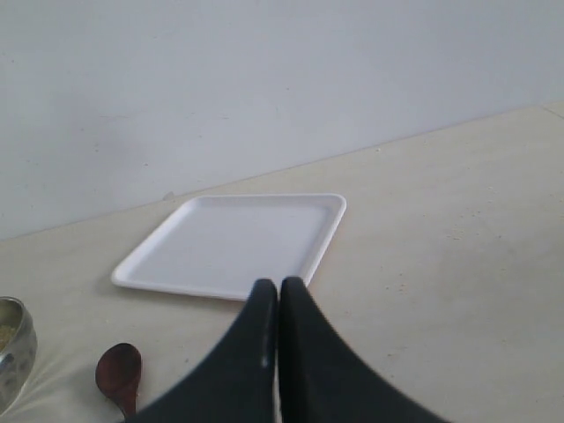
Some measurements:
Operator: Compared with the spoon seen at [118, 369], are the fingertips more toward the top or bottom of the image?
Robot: The fingertips are closer to the top edge than the spoon seen at [118, 369].
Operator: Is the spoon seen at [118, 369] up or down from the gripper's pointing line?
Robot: To aim directly at the spoon seen at [118, 369], the end effector must shift, in its own frame, down.
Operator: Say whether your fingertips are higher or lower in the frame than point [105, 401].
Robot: In the frame, the fingertips appear higher than point [105, 401].
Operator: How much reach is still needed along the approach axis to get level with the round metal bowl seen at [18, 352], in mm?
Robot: In the pointing direction, the distance still to close between the jaws and the round metal bowl seen at [18, 352] is 221mm.
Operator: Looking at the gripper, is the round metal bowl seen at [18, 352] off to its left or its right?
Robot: From the hand's current position, the round metal bowl seen at [18, 352] is to the left.
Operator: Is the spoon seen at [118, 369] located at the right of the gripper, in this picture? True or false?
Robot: False.
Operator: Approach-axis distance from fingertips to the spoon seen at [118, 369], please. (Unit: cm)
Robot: The along-axis distance from the fingertips to the spoon seen at [118, 369] works out to 20.9cm.
